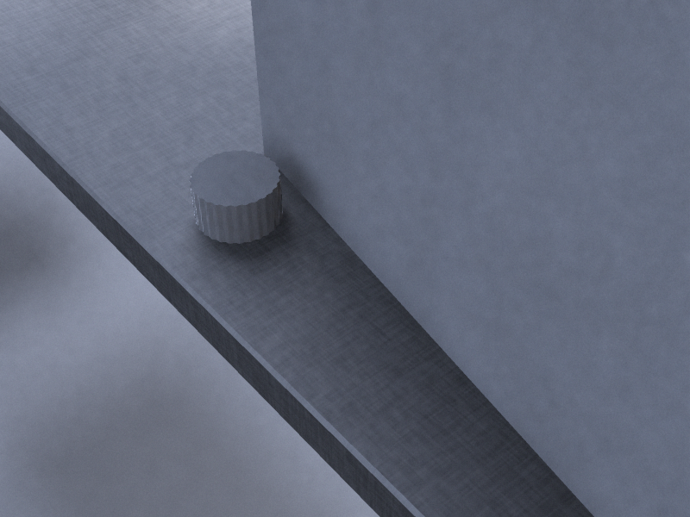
Is it pixel <283, 171> or pixel <424, 315> that's farther from the camera?
Options: pixel <283, 171> | pixel <424, 315>
Answer: pixel <283, 171>
Now find how far pixel <631, 221> is from the cap at <236, 196>.
Options: 0.411 metres | 0.086 metres | 0.244 metres | 0.145 metres
Answer: 0.244 metres
The cap at <236, 196> or pixel <426, 239>, farther from camera?
Options: the cap at <236, 196> | pixel <426, 239>
Answer: the cap at <236, 196>
How far from the camera would you say pixel <92, 250> is?
Options: 2.161 metres | 1.509 metres
Answer: 1.509 metres
